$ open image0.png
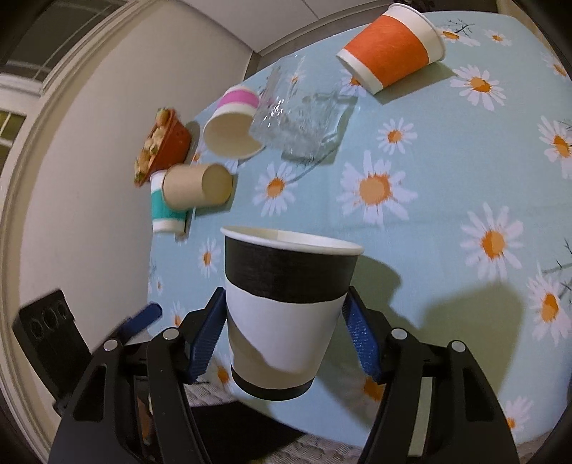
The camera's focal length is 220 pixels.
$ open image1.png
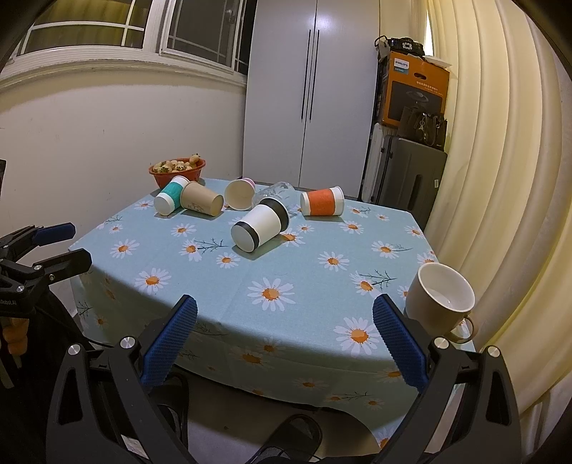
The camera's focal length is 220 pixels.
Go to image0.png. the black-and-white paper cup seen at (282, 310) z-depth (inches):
3
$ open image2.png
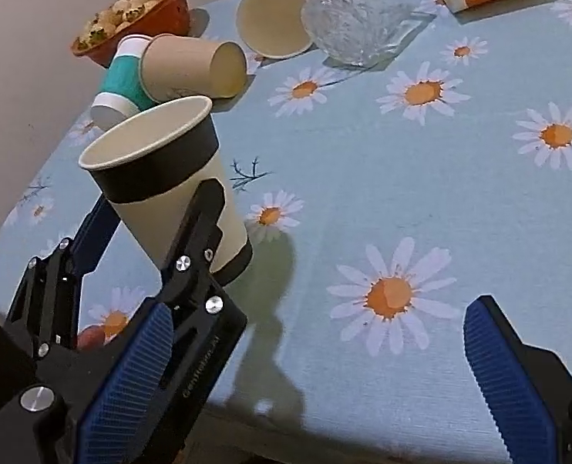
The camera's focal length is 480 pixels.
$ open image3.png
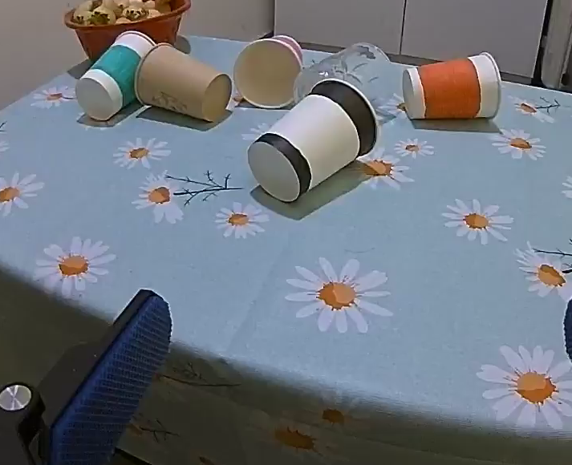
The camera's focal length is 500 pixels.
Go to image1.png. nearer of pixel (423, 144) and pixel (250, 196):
pixel (250, 196)
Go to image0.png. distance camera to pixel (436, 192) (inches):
5
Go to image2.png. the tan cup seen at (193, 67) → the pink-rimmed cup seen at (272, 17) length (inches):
3
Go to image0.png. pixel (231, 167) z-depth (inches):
11
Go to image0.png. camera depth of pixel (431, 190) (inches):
5
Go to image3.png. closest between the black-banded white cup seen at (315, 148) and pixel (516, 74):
black-banded white cup seen at (315, 148)
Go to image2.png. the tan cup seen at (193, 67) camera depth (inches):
15
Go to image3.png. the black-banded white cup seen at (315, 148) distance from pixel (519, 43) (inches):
59
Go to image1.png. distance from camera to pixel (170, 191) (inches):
18
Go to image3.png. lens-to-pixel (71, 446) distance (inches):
3
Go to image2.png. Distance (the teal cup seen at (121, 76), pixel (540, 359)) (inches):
17
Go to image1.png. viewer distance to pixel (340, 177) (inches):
66
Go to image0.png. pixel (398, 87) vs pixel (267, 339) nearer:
pixel (267, 339)
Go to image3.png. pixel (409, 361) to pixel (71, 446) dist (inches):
9
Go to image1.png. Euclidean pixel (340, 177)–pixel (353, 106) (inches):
23
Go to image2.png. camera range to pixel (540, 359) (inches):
3
